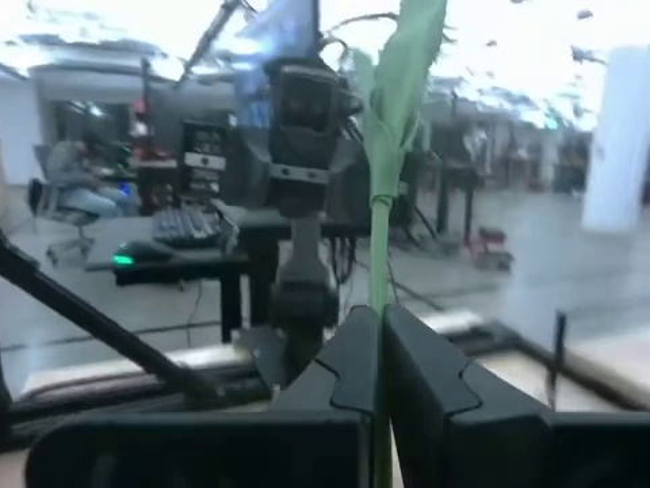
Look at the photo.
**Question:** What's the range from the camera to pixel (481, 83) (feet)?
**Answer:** 14.9 feet

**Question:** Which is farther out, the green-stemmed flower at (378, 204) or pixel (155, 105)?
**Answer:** pixel (155, 105)

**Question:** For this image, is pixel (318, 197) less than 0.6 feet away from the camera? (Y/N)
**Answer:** N

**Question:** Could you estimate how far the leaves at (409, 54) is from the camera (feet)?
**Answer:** 0.4 feet

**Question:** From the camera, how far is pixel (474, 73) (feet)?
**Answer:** 14.8 feet

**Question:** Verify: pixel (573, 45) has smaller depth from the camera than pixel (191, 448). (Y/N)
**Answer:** N

